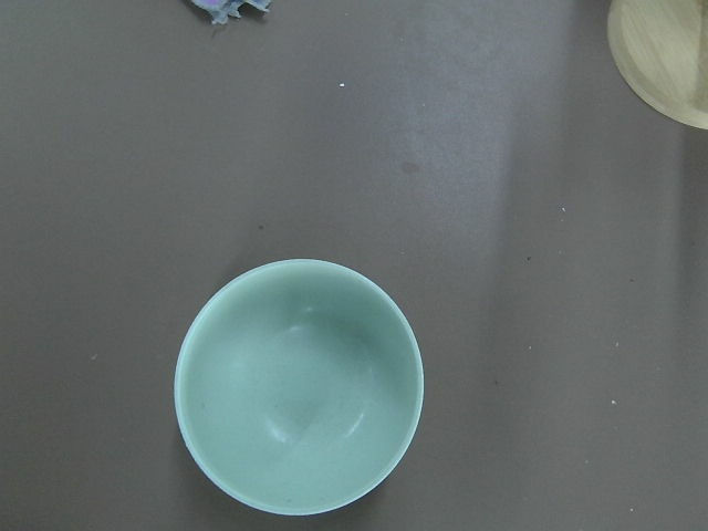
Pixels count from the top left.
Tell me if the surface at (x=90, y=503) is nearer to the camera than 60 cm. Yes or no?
yes
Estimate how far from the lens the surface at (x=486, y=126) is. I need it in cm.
36.8 cm
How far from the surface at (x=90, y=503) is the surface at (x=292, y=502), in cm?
14.1 cm
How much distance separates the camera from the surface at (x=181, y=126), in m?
0.369 m
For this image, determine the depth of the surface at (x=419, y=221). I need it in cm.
35.4 cm
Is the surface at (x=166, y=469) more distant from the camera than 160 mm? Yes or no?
yes
